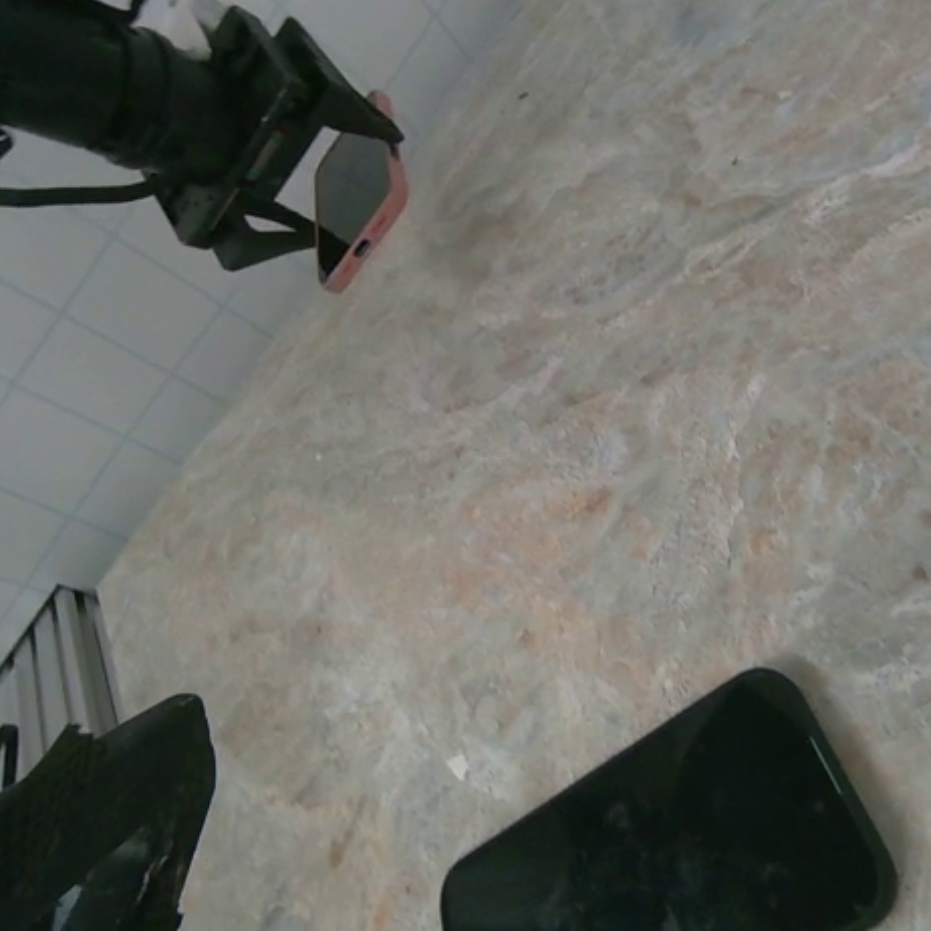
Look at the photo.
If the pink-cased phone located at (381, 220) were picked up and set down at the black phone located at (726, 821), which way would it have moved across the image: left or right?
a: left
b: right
b
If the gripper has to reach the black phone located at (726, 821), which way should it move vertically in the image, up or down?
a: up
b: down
b
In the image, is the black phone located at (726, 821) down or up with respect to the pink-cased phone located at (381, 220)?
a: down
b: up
a
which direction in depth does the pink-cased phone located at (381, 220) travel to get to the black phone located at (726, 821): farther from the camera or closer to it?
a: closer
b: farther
a
